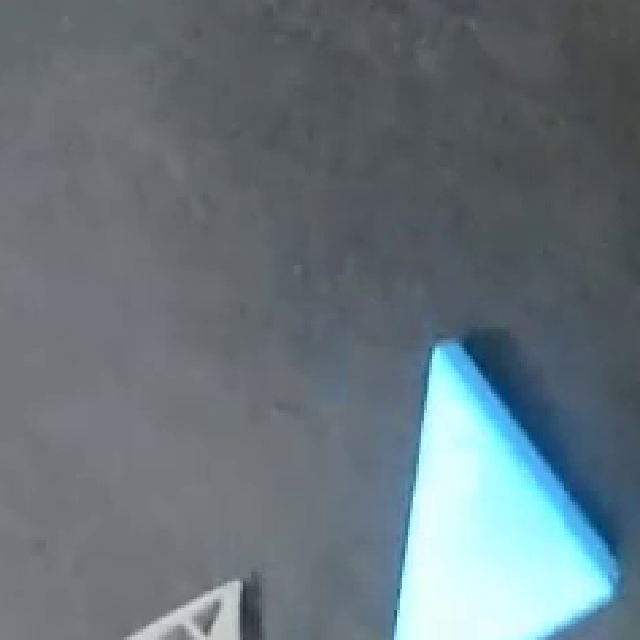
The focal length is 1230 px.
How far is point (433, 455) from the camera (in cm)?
14.4
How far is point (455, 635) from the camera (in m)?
0.147
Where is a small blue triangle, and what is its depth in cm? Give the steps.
Location: (484, 527)
Edge pixels: (410, 532), (616, 558)
Size in the image = sqrt((616 - 410)^2 + (558 - 532)^2) = 208 px
Actual size ≈ 2.4 cm
Distance = focal length * actual size / size in the image = 1230 * 2.4 / 208 = 14.2 cm
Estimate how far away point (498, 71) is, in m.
0.134
